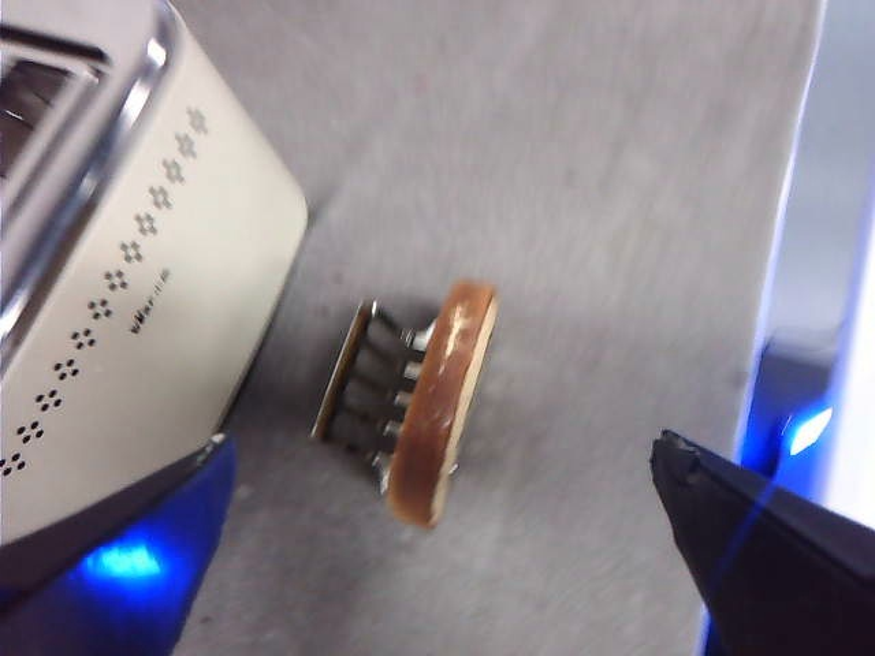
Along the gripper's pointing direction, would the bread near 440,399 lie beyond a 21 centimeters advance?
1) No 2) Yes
1
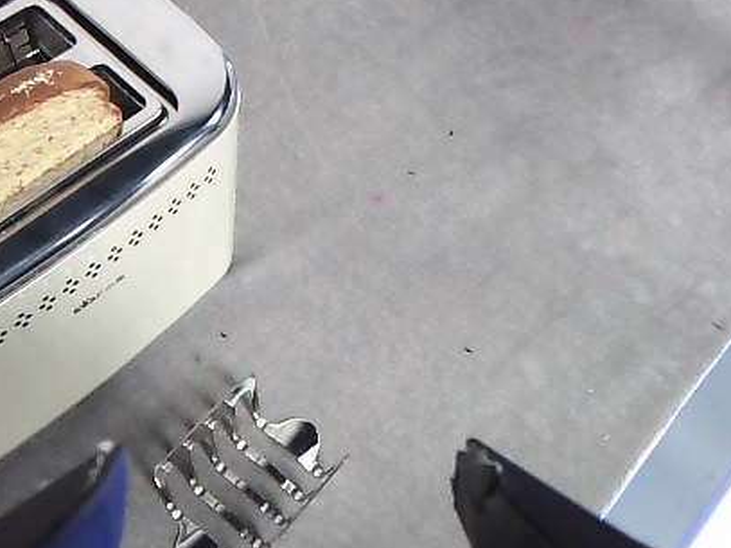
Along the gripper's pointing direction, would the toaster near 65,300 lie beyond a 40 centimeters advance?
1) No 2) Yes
1
